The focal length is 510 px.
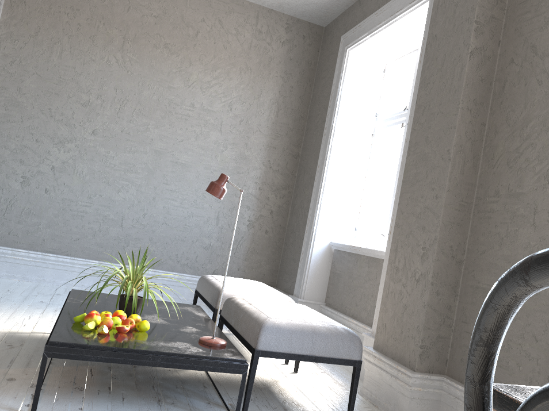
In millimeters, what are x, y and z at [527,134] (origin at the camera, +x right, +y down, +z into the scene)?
(1276, -357, 2525)

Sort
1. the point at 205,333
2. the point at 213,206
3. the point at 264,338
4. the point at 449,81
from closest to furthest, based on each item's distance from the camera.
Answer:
the point at 264,338 < the point at 205,333 < the point at 449,81 < the point at 213,206

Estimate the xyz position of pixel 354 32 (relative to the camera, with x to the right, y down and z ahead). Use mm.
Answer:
(766, -1665, 4869)

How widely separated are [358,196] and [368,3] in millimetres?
1829

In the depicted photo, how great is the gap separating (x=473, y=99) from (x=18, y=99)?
410 centimetres

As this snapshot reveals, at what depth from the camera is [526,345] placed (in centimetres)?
228

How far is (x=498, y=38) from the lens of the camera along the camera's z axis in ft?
9.35

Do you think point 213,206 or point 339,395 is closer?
point 339,395

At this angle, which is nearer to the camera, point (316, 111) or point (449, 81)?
point (449, 81)

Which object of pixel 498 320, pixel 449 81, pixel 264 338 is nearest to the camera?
pixel 498 320

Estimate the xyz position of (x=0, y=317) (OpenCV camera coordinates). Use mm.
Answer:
(-1800, 739, 3429)

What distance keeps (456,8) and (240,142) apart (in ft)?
9.70

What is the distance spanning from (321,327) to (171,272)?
2961mm

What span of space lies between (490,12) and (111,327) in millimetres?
2621

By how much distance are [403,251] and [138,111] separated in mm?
3288

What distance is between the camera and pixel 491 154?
2.75 meters

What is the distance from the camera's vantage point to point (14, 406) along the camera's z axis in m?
2.10

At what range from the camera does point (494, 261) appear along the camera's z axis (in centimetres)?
258

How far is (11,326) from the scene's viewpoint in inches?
128

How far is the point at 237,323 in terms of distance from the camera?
2.80 metres

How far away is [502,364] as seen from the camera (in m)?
2.40

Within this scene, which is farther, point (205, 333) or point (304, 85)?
point (304, 85)

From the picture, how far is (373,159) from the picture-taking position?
16.3 feet
